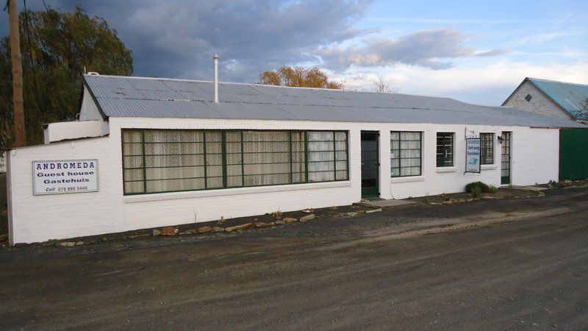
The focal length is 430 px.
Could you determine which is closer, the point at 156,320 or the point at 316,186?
the point at 156,320

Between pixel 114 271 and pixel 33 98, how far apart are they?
18404 mm

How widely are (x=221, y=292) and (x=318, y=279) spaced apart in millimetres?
1449

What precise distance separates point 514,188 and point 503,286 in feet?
45.1

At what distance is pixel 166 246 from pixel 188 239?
0.71m

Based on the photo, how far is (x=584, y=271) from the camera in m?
6.61

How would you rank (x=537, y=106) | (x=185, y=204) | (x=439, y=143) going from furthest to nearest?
1. (x=537, y=106)
2. (x=439, y=143)
3. (x=185, y=204)

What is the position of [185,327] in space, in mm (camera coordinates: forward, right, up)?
(4688, -1178, -1762)

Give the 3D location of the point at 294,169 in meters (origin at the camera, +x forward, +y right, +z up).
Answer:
(13.08, 0.01, -0.12)

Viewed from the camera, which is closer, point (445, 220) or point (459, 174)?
point (445, 220)

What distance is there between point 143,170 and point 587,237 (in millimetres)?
10090

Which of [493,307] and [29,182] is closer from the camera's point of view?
[493,307]

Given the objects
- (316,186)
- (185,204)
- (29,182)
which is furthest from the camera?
(316,186)

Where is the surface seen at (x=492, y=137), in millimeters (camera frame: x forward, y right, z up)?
(18219, 8369, 1164)

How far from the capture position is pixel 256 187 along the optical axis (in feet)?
40.0

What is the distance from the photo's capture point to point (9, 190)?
29.8ft

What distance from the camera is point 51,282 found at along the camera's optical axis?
6520 mm

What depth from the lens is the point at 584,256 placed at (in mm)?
7516

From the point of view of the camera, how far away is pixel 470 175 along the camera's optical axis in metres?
17.3

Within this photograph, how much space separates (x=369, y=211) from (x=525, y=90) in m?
25.8

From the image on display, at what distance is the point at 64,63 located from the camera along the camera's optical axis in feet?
78.3

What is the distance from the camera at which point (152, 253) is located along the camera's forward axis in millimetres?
8188

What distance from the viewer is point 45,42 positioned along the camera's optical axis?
78.1 ft
